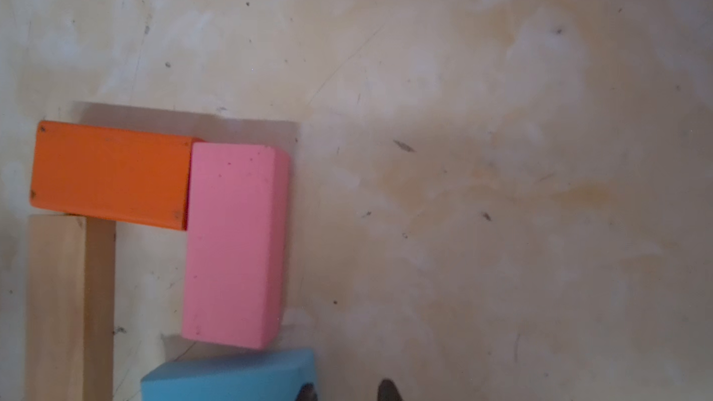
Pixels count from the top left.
The width across the flat orange block located at (111, 175) works out to 1.1 inches.
Between the flat orange block located at (111, 175) and the long tan wooden block located at (67, 327), the distance is 2.1 inches.
